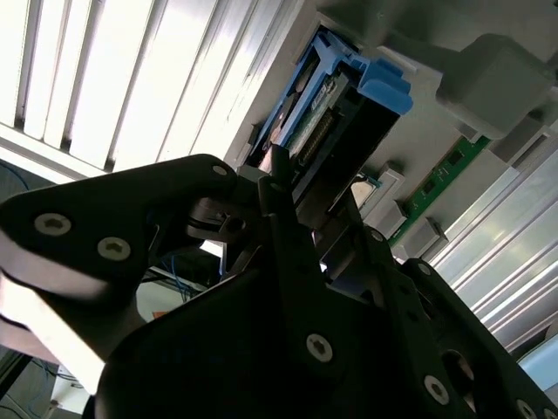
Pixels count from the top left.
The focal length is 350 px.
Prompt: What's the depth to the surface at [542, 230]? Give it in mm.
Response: 314 millimetres

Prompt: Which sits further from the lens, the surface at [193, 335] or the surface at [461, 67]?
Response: The surface at [461, 67]

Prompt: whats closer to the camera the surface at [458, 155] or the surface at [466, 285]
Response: The surface at [458, 155]

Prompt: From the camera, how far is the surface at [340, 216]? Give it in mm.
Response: 139 millimetres

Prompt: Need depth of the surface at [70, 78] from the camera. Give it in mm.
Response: 271 millimetres

